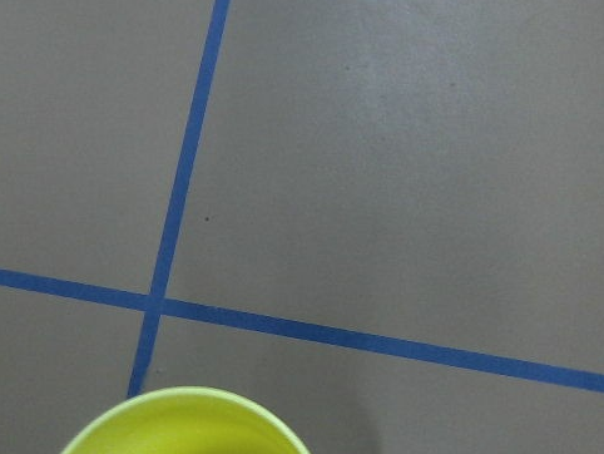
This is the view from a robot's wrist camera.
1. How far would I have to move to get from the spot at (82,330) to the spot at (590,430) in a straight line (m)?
0.303 m
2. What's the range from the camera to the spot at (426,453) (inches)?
13.3 in
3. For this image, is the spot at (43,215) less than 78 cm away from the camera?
yes
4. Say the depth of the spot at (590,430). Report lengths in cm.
33.8 cm
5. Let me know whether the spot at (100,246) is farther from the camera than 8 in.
yes
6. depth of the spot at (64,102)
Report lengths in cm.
37.1 cm
